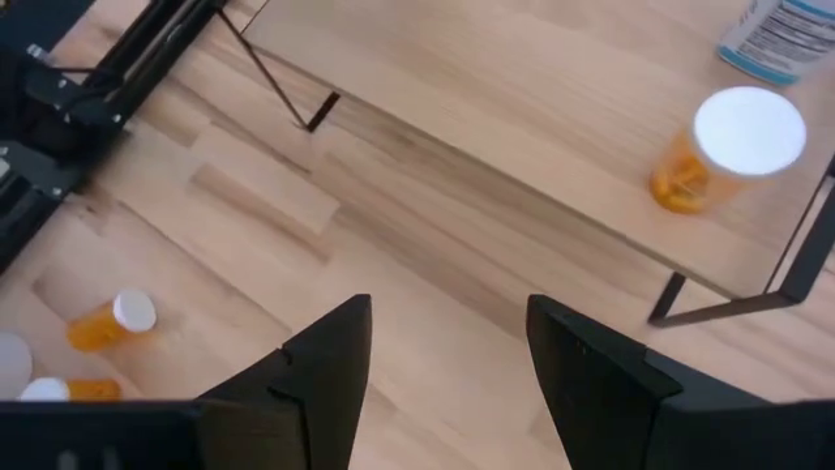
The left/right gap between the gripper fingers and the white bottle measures 20 centimetres right.
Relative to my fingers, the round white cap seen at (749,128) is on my right.
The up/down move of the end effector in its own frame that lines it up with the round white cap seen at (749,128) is 3 centimetres up.
